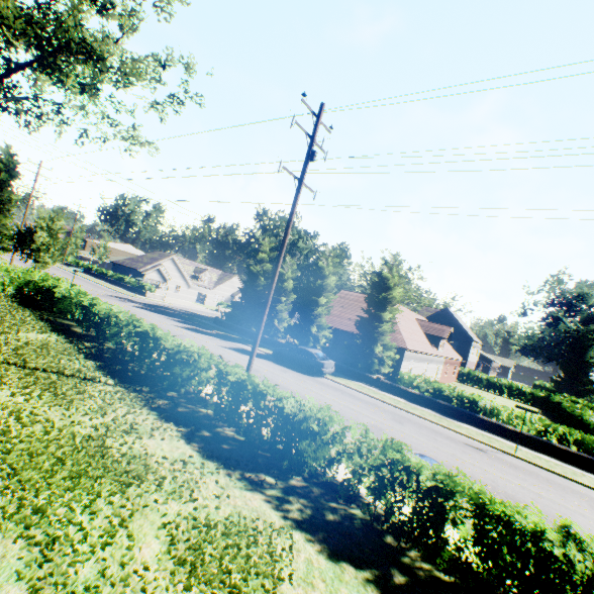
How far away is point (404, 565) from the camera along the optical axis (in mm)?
6070

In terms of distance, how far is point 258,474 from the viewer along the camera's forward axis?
7.98m

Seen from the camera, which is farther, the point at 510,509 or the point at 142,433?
the point at 142,433

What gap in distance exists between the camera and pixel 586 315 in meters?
65.2

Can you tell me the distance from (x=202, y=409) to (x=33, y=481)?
5.63m

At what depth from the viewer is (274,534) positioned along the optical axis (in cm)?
602

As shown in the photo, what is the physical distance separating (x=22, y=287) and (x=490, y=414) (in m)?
32.5

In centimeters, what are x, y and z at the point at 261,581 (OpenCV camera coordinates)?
(-55, 442, 492)

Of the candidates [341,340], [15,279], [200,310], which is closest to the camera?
[15,279]

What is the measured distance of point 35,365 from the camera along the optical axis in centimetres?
1094

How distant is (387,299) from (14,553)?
79.8ft

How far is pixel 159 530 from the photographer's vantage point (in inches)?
214

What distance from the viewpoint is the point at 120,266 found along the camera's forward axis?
59.6 metres

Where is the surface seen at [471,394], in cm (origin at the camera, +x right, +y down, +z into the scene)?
(1155, 648, 2086)

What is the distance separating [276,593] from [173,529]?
202 centimetres

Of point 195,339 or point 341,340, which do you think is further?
point 341,340

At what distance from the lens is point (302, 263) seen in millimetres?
37959

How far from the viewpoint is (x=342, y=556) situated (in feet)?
19.4

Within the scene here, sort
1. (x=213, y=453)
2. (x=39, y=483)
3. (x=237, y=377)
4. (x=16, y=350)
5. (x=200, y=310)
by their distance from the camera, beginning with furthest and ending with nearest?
(x=200, y=310), (x=16, y=350), (x=237, y=377), (x=213, y=453), (x=39, y=483)

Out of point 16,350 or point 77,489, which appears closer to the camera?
point 77,489

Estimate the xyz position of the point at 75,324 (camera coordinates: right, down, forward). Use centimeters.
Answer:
(-1253, 161, 1870)

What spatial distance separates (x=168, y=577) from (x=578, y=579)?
7.06 metres

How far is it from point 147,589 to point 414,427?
14450 millimetres
